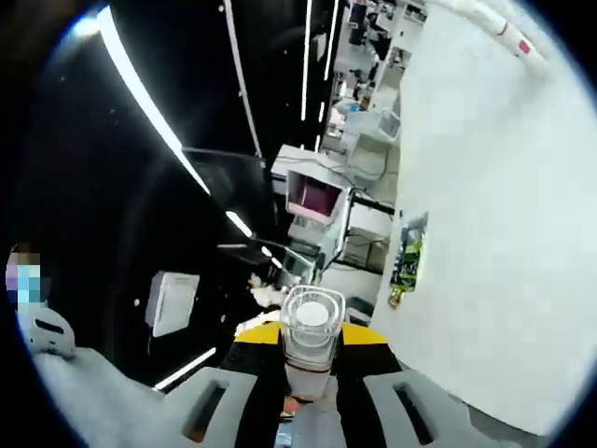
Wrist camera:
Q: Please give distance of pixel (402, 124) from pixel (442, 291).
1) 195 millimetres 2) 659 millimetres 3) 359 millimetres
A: 2)
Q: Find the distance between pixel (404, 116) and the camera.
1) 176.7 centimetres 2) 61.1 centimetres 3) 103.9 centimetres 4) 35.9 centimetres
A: 2)
